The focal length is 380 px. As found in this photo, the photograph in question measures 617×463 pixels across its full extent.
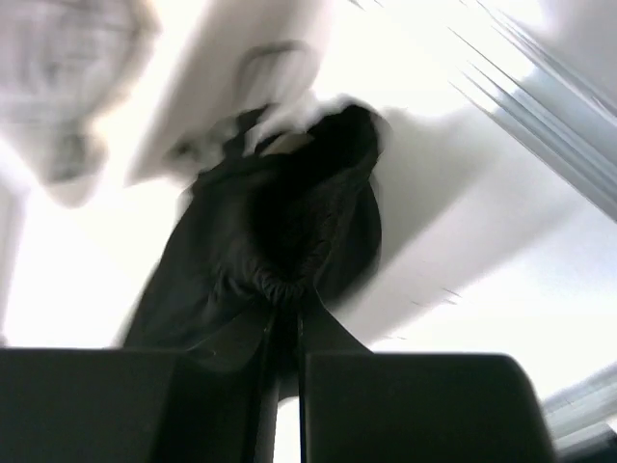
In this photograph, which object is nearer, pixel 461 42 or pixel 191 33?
pixel 191 33

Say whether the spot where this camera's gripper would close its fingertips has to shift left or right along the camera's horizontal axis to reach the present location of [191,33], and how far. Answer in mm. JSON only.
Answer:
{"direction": "left", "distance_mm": 71}

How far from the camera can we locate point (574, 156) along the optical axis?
28.9 centimetres

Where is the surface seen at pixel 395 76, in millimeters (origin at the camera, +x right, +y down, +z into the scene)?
(75, -138, 323)

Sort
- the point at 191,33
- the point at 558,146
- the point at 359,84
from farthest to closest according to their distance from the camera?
the point at 359,84, the point at 558,146, the point at 191,33

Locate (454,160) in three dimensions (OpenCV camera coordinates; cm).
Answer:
(12.6, -6.6, 32.5)

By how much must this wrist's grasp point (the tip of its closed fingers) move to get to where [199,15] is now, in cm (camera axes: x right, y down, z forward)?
(-6.4, -15.8, 9.0)

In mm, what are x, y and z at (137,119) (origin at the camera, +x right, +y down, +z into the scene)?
(-121, -83, 264)

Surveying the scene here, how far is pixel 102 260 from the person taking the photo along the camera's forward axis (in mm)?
585

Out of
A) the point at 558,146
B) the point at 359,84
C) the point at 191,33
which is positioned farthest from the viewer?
the point at 359,84

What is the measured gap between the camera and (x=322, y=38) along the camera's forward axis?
0.337 meters

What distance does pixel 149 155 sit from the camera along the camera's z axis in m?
0.328

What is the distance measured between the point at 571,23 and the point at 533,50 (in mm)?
26

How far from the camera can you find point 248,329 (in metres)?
0.089

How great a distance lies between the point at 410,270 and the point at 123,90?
29.8 cm

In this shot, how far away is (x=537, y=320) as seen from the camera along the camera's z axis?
340 mm

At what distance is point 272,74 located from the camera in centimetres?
36.6

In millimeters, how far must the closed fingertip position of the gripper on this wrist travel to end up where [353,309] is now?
283

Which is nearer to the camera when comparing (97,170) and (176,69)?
(176,69)

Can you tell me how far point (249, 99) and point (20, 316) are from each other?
2.408 ft

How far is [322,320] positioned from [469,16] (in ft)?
0.973

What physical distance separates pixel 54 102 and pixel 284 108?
202 mm

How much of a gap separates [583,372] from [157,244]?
504mm

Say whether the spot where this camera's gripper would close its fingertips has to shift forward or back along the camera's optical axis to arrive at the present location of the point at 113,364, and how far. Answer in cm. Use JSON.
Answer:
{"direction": "back", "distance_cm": 11.7}

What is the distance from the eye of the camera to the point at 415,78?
317 millimetres

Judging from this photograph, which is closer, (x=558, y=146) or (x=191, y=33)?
(x=191, y=33)

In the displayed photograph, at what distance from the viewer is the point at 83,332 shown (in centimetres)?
68.8
